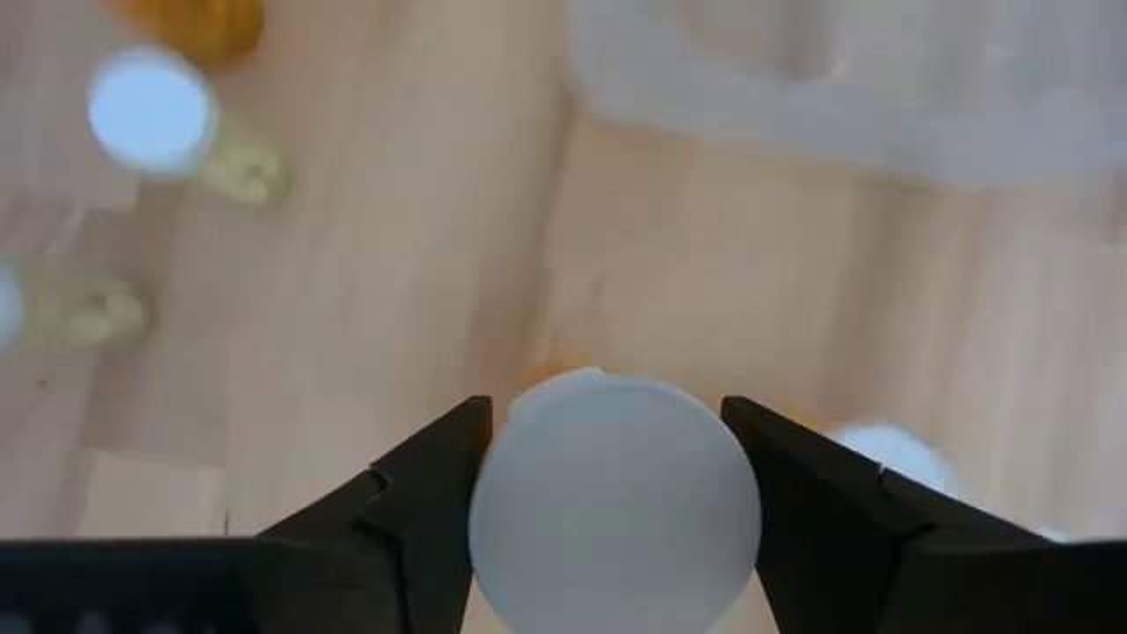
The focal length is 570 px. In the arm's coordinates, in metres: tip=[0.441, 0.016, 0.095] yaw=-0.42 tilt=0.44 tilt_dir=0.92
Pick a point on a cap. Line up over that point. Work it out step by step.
Cap: pixel (613, 502)
Where the gripper would land: (616, 417)
Error right in the picture ≈ -0.006 m
Error up in the picture ≈ -0.008 m
Picture right, in the arm's axes = (cos(yaw), sin(yaw)) = (cos(-0.42), sin(-0.42)) = (0.913, -0.408)
Picture up, in the arm's axes = (-sin(yaw), cos(yaw)) = (0.408, 0.913)
Move = error right · picture right + error up · picture up = -0.006 · (0.913, -0.408) + (-0.008) · (0.408, 0.913) = (-0.009, -0.005) m
Target = tip + move = (0.441, 0.016) + (-0.009, -0.005) = (0.432, 0.011) m
Distance to move = √((-0.009)² + (-0.005)²) = 0.010 m
Already lined up (within 0.02 m)? 0.010 < 0.02, so yes
